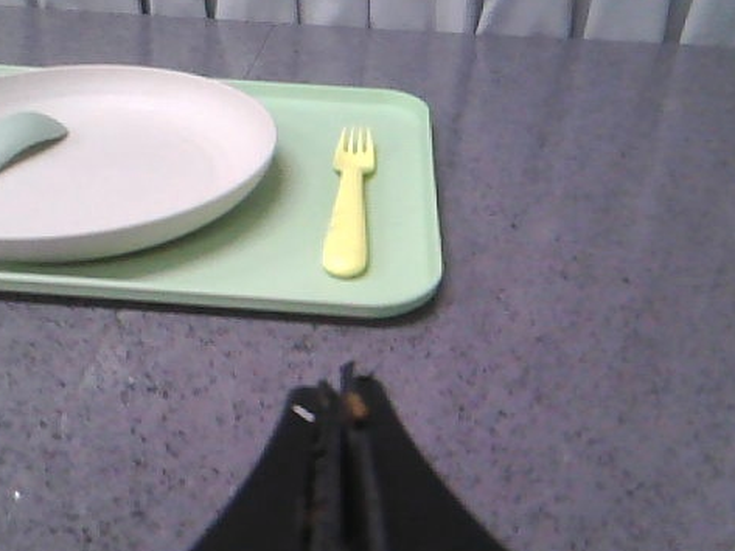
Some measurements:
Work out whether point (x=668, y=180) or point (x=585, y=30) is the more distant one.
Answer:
point (x=585, y=30)
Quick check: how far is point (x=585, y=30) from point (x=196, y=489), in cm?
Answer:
62.0
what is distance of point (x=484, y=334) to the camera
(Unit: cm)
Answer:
34.3
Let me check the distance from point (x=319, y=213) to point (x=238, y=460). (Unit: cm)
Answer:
17.7
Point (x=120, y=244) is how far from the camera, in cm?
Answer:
35.0
